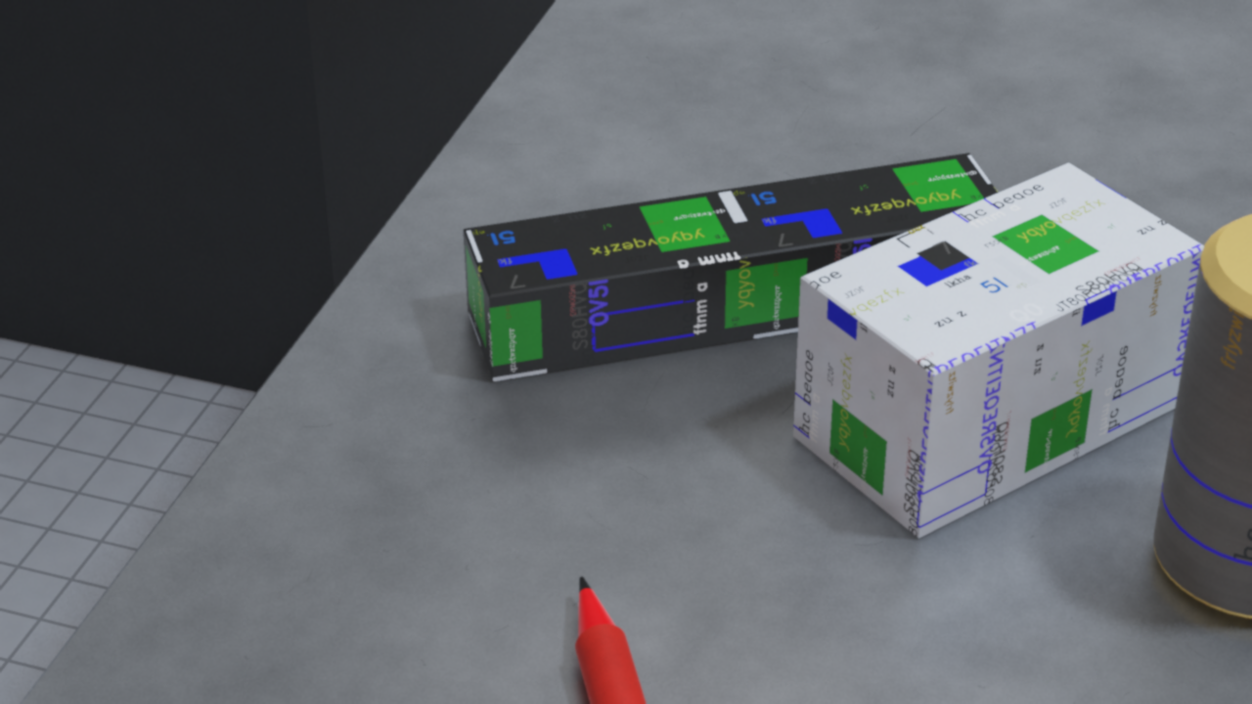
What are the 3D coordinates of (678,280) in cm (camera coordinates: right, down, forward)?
(1.9, -2.6, 86.3)

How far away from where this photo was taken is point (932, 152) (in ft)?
3.27

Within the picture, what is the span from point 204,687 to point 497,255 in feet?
0.68

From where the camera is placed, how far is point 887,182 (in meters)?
0.90

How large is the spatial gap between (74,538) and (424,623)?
3.573 ft

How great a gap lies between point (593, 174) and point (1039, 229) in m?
0.23

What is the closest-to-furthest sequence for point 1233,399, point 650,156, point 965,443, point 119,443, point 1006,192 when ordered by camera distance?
point 1233,399, point 965,443, point 1006,192, point 650,156, point 119,443

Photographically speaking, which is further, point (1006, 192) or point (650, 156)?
point (650, 156)

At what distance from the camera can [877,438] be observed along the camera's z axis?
0.80m

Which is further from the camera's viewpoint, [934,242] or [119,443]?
[119,443]

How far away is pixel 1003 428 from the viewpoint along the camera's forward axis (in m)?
0.79

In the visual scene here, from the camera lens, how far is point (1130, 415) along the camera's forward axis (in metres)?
0.84

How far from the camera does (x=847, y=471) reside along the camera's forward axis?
81.9 centimetres

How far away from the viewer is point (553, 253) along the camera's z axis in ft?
2.84

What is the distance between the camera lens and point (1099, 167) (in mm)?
985

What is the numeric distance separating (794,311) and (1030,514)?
0.427 feet

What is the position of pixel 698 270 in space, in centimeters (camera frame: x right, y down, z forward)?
(2.7, -3.0, 86.3)

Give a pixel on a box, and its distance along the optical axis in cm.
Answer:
[687, 263], 86.1 cm
